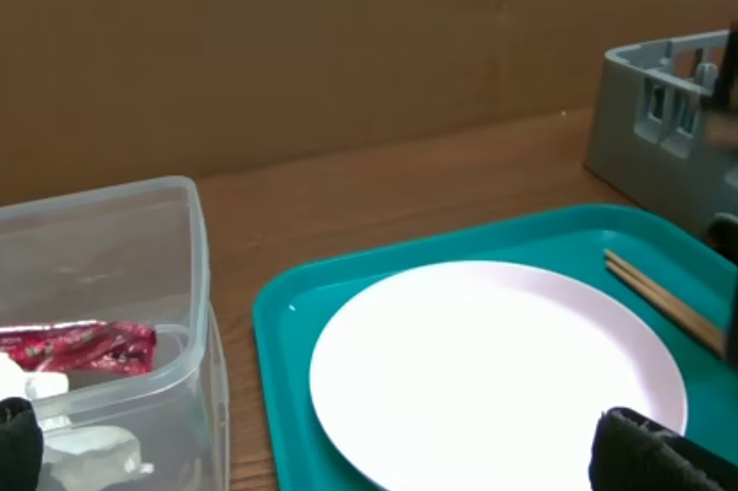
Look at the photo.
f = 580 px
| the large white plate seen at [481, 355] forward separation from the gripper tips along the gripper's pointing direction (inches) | 8 |
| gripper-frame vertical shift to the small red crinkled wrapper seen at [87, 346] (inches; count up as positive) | -5 |
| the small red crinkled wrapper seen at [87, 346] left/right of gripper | left |
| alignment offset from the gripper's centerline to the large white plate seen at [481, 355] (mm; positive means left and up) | -94, -140 |
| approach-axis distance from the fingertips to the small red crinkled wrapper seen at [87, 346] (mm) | 194 |
